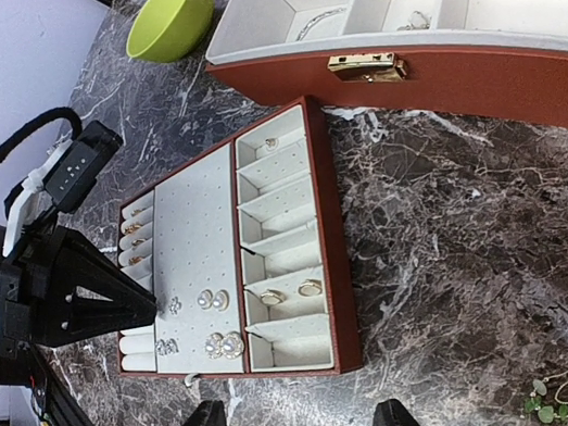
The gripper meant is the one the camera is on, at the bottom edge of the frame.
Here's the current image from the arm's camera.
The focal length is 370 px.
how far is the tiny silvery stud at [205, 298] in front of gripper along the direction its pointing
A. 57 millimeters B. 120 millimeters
B
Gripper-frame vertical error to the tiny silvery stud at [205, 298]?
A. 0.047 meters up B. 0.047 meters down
B
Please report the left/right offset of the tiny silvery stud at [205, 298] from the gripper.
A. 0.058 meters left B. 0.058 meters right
A
